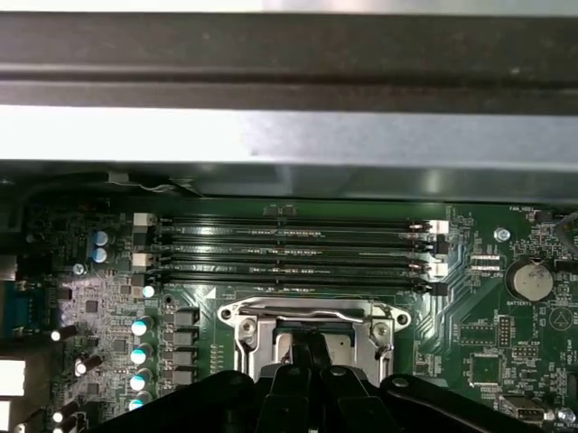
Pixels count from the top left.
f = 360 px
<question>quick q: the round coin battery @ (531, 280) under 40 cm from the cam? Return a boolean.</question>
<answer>true</answer>
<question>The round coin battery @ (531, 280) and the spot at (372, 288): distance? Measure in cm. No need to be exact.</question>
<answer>8 cm</answer>
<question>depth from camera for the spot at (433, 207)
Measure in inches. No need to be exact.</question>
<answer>8 in</answer>
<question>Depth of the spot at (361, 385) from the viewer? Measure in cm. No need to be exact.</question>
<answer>11 cm</answer>
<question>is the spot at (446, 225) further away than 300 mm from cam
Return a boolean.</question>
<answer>false</answer>
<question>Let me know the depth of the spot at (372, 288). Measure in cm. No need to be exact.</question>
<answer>19 cm</answer>
